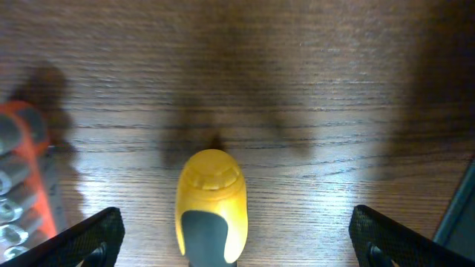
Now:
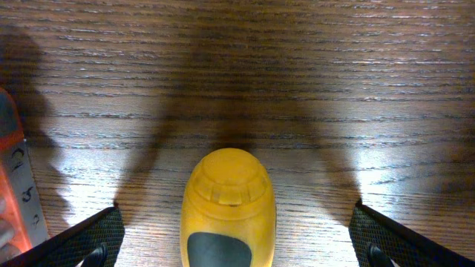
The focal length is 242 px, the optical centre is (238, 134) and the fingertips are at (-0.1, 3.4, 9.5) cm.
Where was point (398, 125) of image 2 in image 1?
[341, 129]
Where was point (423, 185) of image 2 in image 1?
[365, 175]
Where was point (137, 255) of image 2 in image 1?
[141, 238]
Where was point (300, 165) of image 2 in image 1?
[269, 161]
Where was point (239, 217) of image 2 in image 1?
[217, 198]
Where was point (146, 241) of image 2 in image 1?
[148, 227]
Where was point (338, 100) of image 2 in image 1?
[293, 111]
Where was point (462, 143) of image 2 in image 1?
[390, 141]
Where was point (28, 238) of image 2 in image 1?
[52, 226]
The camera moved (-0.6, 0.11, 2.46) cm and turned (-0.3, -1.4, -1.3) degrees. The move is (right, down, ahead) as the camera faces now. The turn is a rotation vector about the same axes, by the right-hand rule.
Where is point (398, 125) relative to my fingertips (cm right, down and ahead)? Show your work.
Same point in image 1: (341, 129)
Lens distortion: small
Without the rotation = (341, 129) rotated by (0.3, 1.4, 1.3) degrees = (348, 130)
Disparity in x = 348 - 398 = -50 px
Pixels from centre = 348 - 238 = 110 px
Depth = (focal length * move right - pixels from centre * move ahead) / disparity = (242 * (-0.6) - 110 * 2.46) / (-50) = (-145.2 - 270.6) / (-50) = -415.8 / (-50) = 8.3 cm
Right of the camera = (x - centre x) * depth / focal length = (398 - 238) * 8.3 / 242 = 5.5 cm
Down from the camera = (y - centre y) * depth / focal length = (125 - 134) * 8.3 / 242 = -0.3 cm
From the fingertips = (right, down, depth) - fingertips = (5.5, -0.3, 8.3) - (-0.1, 3.4, 9.5) = (5.6, -3.7, -1.2) cm
If I closed now, would that point be between the fingertips? no
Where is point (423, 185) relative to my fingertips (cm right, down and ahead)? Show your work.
Same point in image 1: (365, 175)
Lens distortion: small
Without the rotation = (365, 175) rotated by (0.3, 1.4, 1.3) degrees = (372, 177)
Disparity in x = 372 - 423 = -51 px
Pixels from centre = 372 - 238 = 134 px
Depth = (focal length * move right - pixels from centre * move ahead) / disparity = (242 * (-0.6) - 134 * 2.46) / (-51) = (-145.2 - 329.64) / (-51) = -474.84 / (-51) = 9.3 cm
Right of the camera = (x - centre x) * depth / focal length = (423 - 238) * 9.3 / 242 = 7.1 cm
Down from the camera = (y - centre y) * depth / focal length = (185 - 134) * 9.3 / 242 = 2.0 cm
From the fingertips = (right, down, depth) - fingertips = (7.1, 2.0, 9.3) - (-0.1, 3.4, 9.5) = (7.2, -1.4, -0.2) cm
If I closed now, would that point be between the fingertips? no
